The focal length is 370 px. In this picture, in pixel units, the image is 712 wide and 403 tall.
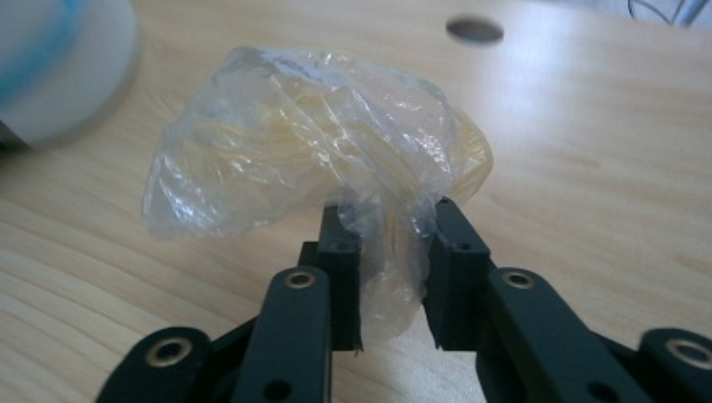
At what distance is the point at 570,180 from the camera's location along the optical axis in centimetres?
20.8

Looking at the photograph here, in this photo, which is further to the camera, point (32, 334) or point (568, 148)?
point (568, 148)

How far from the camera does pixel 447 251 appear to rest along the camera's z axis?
0.253ft

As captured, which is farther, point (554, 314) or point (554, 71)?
point (554, 71)

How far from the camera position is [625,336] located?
0.15 meters

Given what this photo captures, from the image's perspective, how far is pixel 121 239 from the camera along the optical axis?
0.18 metres

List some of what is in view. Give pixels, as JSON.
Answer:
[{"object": "film", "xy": [309, 151]}]

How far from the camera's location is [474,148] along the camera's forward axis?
12.3 cm

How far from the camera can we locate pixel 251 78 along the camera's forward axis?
12.2 centimetres

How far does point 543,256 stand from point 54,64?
10.90 inches

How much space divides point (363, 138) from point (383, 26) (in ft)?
0.84

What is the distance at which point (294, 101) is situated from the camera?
11.0 centimetres

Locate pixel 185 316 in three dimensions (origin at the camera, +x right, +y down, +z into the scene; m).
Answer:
(-0.073, 0.049, 0.155)

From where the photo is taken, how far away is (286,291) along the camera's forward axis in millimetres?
68

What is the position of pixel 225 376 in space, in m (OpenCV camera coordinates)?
(-0.022, 0.030, 0.061)

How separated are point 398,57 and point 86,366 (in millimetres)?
267

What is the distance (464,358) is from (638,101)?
233mm
